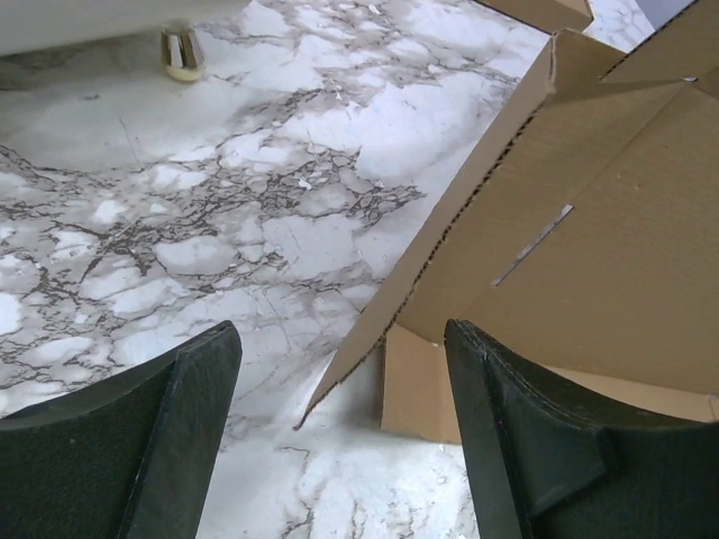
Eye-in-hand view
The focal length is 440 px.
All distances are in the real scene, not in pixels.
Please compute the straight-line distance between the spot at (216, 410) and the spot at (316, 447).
About 111 millimetres.
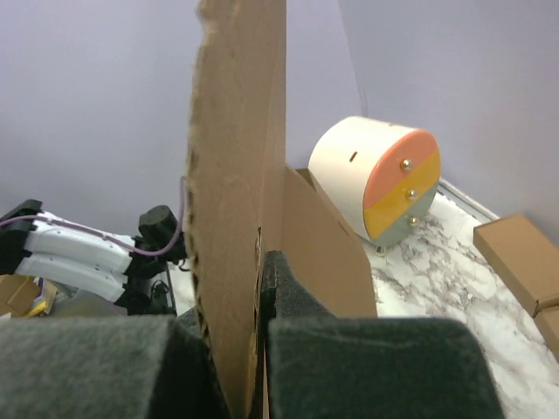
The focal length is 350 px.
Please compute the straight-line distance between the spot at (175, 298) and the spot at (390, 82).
About 780 millimetres.
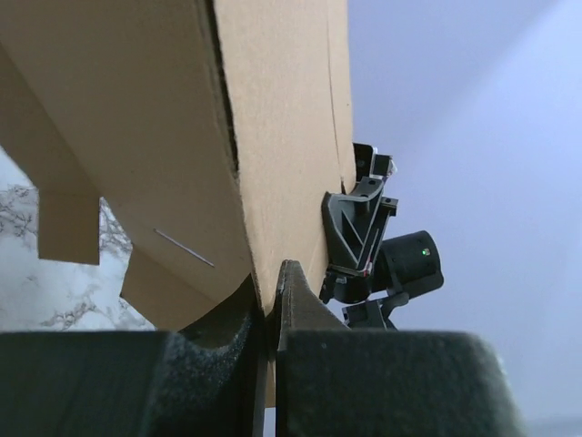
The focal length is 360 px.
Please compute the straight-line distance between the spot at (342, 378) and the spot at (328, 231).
About 246 millimetres.
